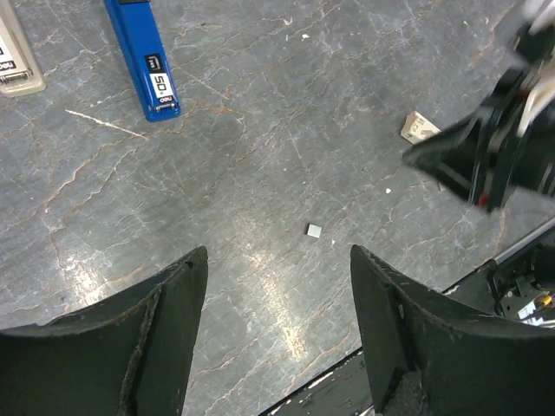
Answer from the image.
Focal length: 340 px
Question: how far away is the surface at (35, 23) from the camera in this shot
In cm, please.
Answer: 28.5 centimetres

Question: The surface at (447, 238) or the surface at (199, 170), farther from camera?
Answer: the surface at (447, 238)

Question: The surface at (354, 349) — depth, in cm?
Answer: 38.3 centimetres

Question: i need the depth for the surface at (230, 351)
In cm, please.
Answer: 33.1 centimetres

